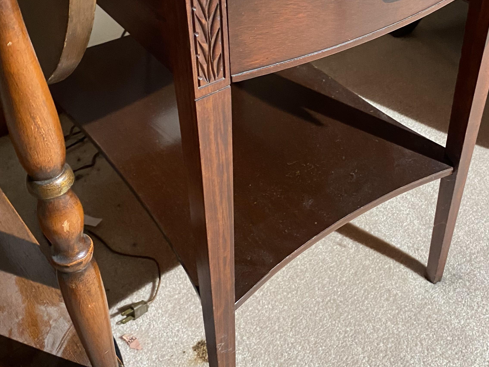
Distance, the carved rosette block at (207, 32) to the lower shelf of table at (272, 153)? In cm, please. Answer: 49.7 centimetres.
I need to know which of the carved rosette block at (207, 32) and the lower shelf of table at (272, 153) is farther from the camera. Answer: The lower shelf of table.
